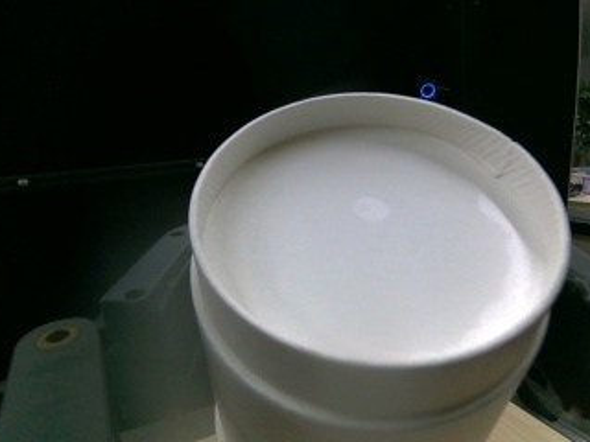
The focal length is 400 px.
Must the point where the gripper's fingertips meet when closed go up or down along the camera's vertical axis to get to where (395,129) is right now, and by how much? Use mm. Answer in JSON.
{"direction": "up", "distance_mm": 29}

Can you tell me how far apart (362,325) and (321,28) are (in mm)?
1418

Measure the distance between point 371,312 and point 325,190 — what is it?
2.9 cm

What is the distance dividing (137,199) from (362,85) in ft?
2.771

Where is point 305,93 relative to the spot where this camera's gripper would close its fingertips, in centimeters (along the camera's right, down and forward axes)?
(2.0, -43.9, 123.9)

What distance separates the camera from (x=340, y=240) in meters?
0.080

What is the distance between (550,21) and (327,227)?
4.631ft

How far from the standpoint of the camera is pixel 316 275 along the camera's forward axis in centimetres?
7.5

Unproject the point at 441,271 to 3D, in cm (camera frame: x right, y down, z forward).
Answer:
(2.8, 1.0, 7.4)

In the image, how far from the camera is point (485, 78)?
1270 millimetres

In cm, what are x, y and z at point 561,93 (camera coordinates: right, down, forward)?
(80.2, -38.6, 115.2)

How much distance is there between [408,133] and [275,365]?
6.3 cm

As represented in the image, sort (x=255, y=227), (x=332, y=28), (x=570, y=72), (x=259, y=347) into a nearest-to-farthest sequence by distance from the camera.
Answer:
(x=259, y=347)
(x=255, y=227)
(x=570, y=72)
(x=332, y=28)

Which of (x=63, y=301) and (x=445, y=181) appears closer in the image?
(x=445, y=181)

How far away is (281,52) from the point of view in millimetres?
1296

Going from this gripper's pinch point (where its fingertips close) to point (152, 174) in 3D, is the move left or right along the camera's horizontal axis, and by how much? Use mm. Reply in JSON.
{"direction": "left", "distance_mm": 439}

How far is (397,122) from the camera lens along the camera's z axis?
0.318 feet

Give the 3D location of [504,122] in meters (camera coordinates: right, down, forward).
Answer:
(0.679, -0.321, 1.257)

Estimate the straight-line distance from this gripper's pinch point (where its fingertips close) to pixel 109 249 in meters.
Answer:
1.233

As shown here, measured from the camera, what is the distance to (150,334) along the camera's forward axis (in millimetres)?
70

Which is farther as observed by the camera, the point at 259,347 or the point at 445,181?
the point at 445,181

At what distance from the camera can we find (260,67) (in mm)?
1285

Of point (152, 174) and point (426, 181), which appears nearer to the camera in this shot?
point (426, 181)

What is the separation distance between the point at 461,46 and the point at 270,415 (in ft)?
4.885

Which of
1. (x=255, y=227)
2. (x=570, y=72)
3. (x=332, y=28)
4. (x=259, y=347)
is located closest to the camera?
(x=259, y=347)

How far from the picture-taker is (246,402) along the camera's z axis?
0.222ft

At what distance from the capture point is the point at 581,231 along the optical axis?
1.157 m
